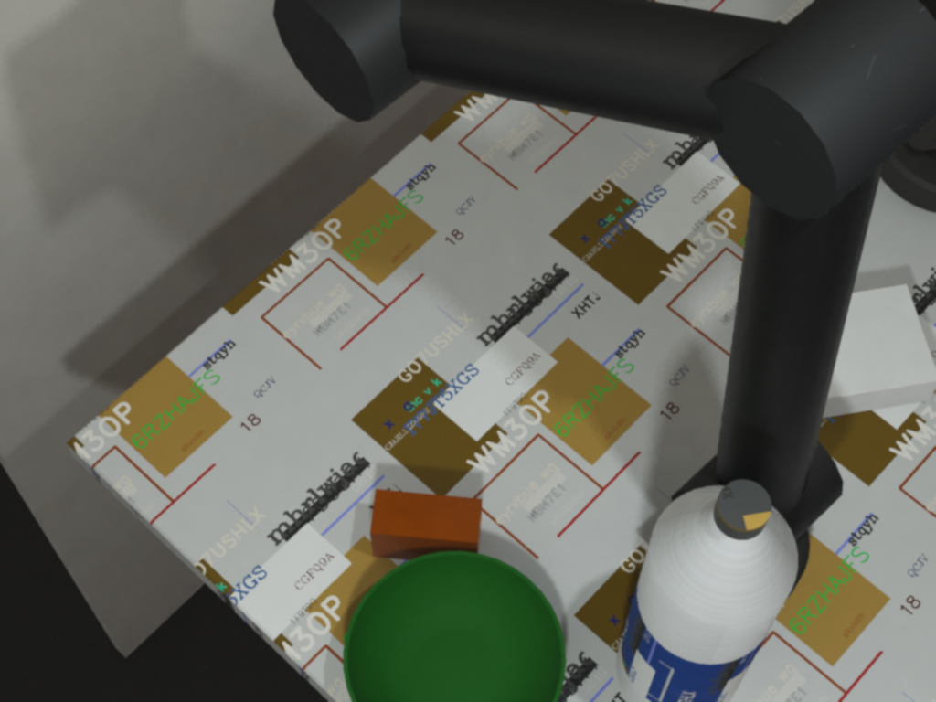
Depth to the box at pixel (881, 355), please. Give it in m. Tell me briefly.
Around 1.26 metres.

Okay, the block at pixel (423, 524) versus the bottle at pixel (706, 595): which one's closer to the camera? Tell me briefly.
The bottle is nearer the lens.

Which is further into the scene, pixel (901, 291) or pixel (202, 639)? Tell me briefly.
Probably pixel (202, 639).

Is pixel (64, 627) or is pixel (520, 611) the farther one from the camera? Tell me briefly.
I think pixel (64, 627).

